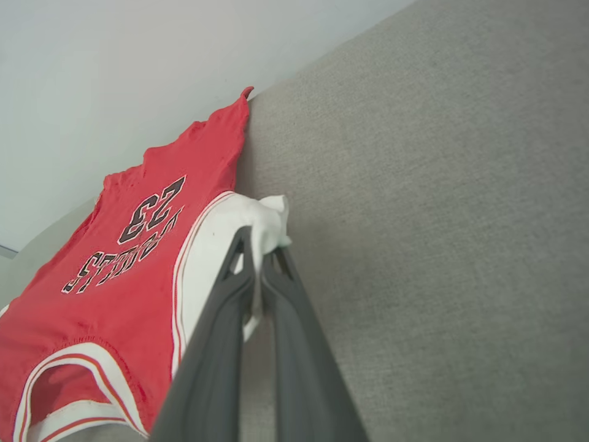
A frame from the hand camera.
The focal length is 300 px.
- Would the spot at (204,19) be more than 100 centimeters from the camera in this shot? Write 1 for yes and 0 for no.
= 0
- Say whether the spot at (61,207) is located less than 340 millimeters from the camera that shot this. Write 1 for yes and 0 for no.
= 0
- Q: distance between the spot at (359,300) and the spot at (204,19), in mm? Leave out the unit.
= 517
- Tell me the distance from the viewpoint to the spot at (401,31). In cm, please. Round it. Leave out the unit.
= 32
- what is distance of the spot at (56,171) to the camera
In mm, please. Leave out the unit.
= 665
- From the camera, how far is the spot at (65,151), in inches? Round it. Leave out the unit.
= 25
